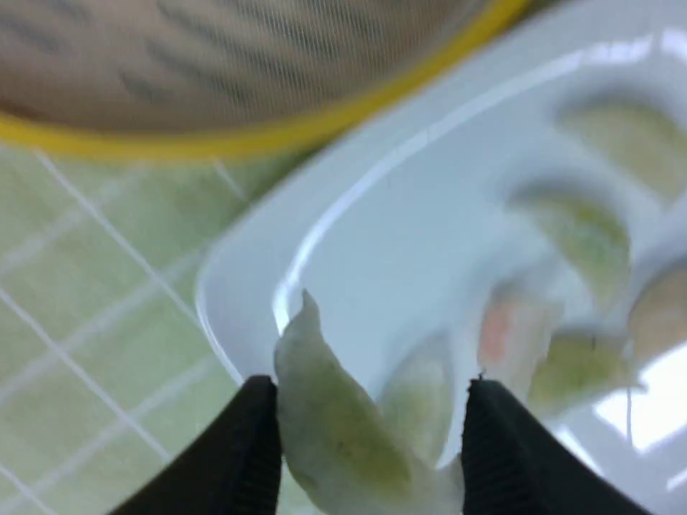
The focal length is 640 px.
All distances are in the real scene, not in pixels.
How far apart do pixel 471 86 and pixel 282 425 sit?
5.94 inches

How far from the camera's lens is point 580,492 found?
77 millimetres

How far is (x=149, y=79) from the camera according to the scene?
21.9cm

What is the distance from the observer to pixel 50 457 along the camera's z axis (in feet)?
0.823

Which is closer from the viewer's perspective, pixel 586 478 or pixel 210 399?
pixel 586 478

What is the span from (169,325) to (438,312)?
0.103 m

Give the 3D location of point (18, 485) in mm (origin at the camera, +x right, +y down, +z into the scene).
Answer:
(-125, 88, 252)

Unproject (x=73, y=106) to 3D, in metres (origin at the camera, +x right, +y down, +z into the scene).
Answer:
(-0.089, -0.050, 0.216)

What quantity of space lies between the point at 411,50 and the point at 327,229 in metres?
0.069

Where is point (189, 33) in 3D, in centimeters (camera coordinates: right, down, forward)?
(-5.1, -7.3, 21.5)

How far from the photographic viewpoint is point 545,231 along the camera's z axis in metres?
0.246

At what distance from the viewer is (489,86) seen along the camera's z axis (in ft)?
0.740

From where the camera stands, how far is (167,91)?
8.69 inches

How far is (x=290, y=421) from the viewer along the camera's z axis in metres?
0.113

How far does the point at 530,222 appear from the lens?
24.5cm

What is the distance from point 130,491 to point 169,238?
10.2cm

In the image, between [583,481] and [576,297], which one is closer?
[583,481]

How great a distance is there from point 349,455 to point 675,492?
22.8 centimetres

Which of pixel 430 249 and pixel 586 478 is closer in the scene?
pixel 586 478

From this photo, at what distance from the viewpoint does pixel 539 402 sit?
0.832 feet

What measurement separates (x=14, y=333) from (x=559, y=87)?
0.216m
